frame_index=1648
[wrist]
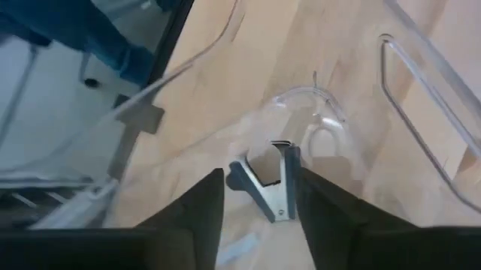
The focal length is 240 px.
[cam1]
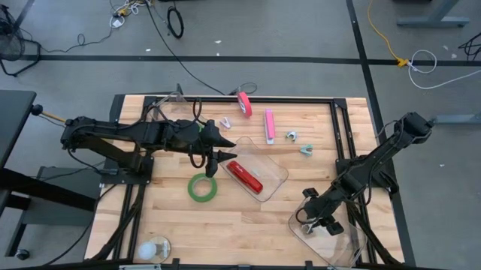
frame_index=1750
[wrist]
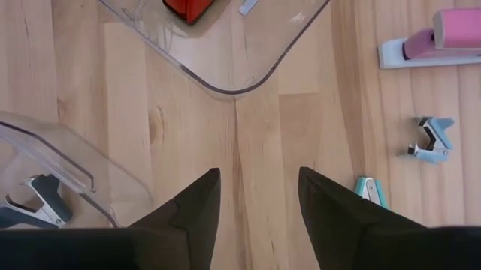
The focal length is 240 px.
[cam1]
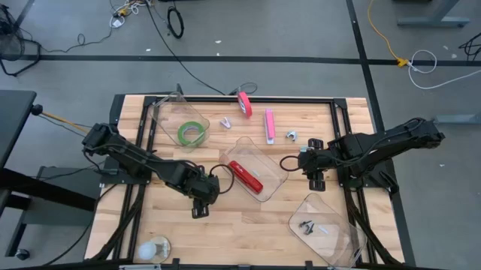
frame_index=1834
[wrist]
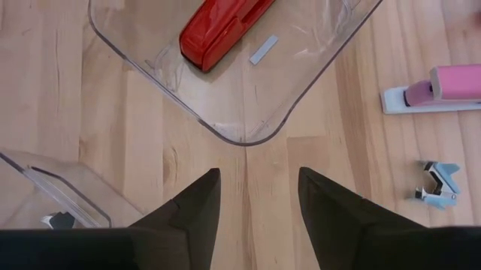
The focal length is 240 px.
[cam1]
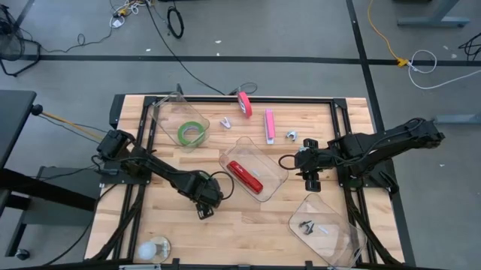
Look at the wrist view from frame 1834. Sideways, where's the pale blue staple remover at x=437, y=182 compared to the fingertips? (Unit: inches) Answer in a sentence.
To line the gripper up with the pale blue staple remover at x=437, y=182, it needs to move 8.2 inches to the right.
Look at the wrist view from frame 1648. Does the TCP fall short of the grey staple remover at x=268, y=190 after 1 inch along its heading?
yep
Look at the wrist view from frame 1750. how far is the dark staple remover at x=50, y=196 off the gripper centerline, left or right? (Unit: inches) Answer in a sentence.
The sideways correction needed to align the end effector with the dark staple remover at x=50, y=196 is 7.5 inches to the left.
